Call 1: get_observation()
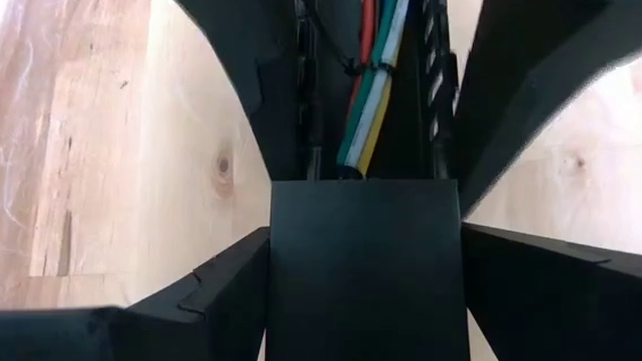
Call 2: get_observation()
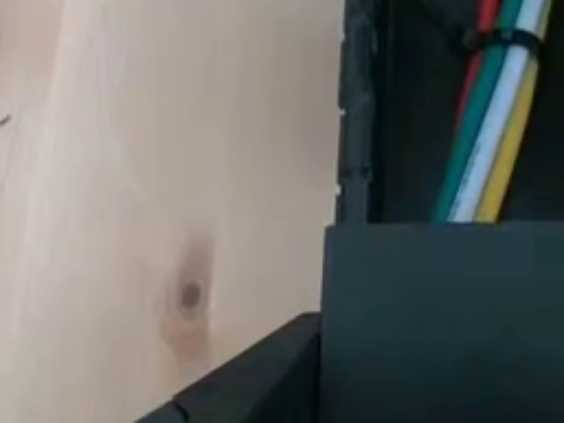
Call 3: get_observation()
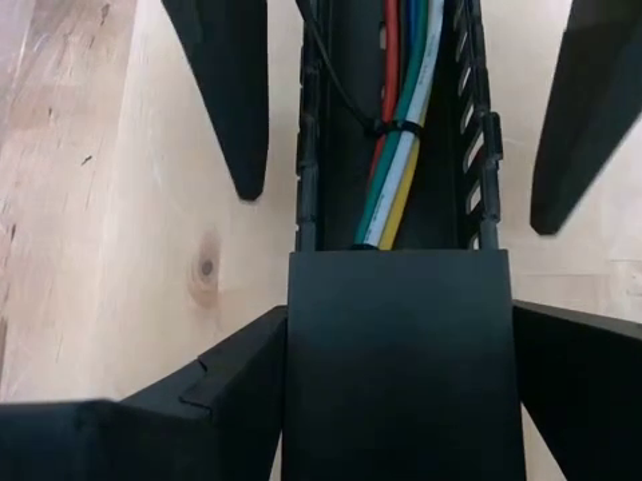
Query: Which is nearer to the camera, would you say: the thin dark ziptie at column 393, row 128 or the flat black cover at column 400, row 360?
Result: Pretty sure it's the flat black cover.
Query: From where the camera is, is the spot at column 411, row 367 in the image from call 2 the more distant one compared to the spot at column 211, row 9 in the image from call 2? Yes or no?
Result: No.
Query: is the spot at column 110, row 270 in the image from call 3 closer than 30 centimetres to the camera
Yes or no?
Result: Yes.
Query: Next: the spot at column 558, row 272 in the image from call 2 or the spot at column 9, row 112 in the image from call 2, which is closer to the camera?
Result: It's the spot at column 558, row 272 in the image from call 2.
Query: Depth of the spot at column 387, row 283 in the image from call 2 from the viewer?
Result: I'd say 9.6 centimetres.
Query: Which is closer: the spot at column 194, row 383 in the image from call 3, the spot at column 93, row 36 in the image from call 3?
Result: That would be the spot at column 194, row 383 in the image from call 3.
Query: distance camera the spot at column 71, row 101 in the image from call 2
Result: Looks like 18.5 centimetres.
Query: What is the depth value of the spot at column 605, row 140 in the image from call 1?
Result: Depth: 15.3 centimetres.
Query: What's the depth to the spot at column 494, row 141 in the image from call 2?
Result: That's 13.4 centimetres.
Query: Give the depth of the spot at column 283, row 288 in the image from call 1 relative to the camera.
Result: Close to 9.1 centimetres.
